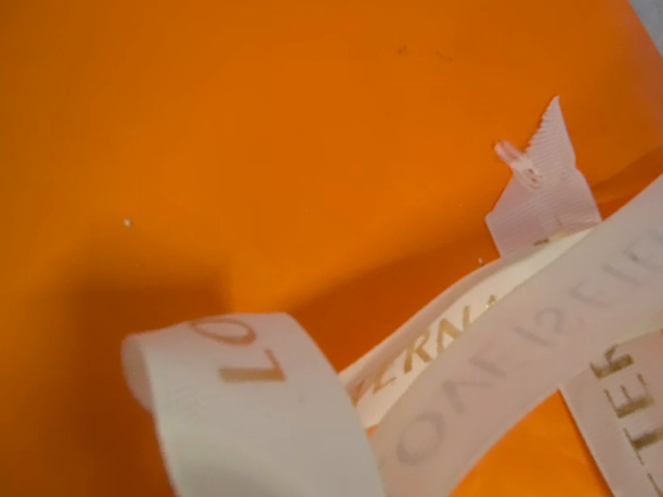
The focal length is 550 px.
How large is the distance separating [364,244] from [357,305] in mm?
11

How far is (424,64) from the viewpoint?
0.375 feet

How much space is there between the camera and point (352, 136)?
0.107 m

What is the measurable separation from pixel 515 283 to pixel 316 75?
0.181 feet

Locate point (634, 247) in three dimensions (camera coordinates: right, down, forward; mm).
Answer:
(64, 0, 112)

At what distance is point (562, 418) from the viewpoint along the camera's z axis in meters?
0.117

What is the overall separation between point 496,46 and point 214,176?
2.72 inches

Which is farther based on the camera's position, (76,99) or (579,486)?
(579,486)

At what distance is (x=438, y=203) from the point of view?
0.113 m

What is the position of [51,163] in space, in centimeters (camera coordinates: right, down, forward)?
(-4.3, -1.2, 8.7)

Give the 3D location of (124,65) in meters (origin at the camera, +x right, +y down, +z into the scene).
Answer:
(-0.034, -0.028, 0.092)

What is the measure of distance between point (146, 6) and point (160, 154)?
2.4 cm

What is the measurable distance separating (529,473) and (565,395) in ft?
0.057

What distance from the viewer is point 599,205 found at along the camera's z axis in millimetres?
124

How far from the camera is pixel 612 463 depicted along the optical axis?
0.372 ft

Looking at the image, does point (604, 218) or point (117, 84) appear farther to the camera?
point (604, 218)

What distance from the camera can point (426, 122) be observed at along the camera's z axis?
4.46 inches

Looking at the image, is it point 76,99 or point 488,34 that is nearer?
point 76,99

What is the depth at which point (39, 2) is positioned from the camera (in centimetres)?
8.9

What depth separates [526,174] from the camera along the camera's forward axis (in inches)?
4.73
